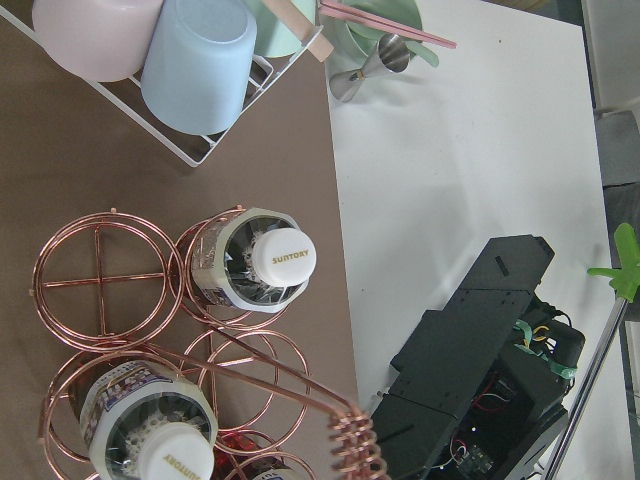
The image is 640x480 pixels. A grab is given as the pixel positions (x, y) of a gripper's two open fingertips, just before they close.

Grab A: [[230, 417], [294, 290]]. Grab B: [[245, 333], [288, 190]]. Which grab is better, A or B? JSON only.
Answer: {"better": "B", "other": "finger_hits_object"}

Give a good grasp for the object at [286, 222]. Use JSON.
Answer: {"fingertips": [[238, 319], [295, 199]]}

